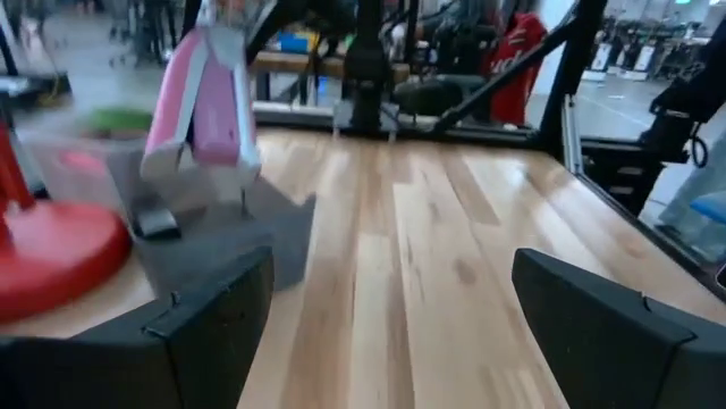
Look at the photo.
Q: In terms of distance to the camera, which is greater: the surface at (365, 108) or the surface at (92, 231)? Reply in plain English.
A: It's the surface at (365, 108).
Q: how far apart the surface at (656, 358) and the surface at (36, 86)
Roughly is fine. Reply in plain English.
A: About 425 centimetres, straight-line.
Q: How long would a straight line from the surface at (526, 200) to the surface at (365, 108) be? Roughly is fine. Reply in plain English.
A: Best guess: 34 centimetres.
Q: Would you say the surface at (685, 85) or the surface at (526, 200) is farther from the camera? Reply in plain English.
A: The surface at (685, 85) lies farther out.
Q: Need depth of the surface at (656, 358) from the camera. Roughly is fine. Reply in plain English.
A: Close to 6 centimetres.
